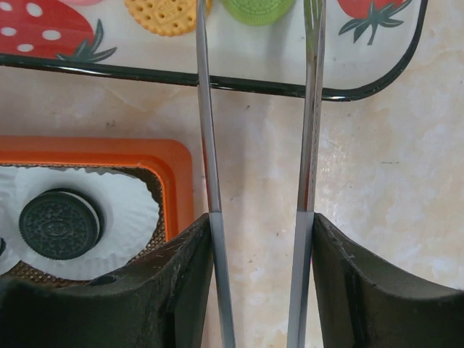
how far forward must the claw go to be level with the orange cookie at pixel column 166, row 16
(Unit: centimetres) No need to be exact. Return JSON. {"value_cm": 10}
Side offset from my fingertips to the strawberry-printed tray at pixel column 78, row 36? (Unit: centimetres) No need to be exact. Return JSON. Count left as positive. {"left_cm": 11}
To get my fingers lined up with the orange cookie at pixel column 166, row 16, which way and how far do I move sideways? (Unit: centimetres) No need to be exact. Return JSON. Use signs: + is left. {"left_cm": 5}
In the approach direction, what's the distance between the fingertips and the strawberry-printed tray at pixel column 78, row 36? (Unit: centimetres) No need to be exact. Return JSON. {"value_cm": 10}
